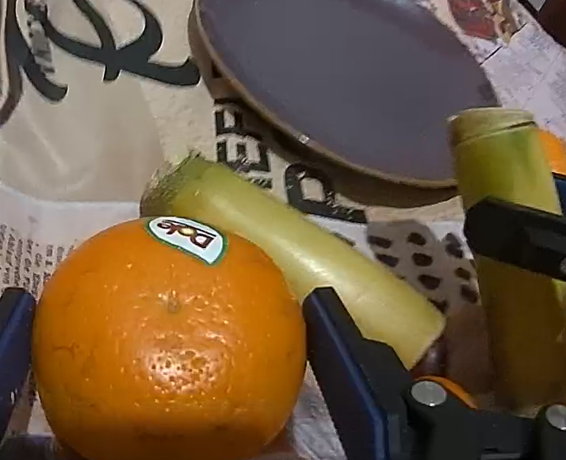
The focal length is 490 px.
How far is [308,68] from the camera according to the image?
25.7cm

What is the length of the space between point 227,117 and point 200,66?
35mm

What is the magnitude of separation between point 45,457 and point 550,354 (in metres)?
0.164

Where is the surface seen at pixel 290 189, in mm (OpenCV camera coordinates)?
(3, -17, 209)

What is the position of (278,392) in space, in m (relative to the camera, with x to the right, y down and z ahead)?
(0.000, 0.035, 0.101)

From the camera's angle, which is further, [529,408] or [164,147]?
[164,147]

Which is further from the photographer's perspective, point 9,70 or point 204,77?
point 204,77

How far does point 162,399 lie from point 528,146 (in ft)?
0.439

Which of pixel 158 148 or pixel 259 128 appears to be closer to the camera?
pixel 158 148

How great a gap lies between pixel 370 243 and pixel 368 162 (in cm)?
3.6

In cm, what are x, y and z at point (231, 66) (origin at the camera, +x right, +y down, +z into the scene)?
(-2.2, -7.5, 21.4)

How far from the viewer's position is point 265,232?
0.163 metres

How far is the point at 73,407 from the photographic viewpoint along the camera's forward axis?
87 millimetres

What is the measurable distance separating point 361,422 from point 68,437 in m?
0.061

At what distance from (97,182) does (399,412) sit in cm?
14.6

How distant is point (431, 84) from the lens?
291 mm

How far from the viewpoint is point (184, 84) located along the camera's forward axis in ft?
0.721

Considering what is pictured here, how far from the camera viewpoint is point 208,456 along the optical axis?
3.72 inches

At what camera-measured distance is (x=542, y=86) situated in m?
0.364

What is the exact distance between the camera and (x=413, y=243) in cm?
21.8

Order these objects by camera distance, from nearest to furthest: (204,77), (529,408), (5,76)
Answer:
(529,408) < (5,76) < (204,77)

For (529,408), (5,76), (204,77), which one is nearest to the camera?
(529,408)

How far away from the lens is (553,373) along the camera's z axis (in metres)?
0.150
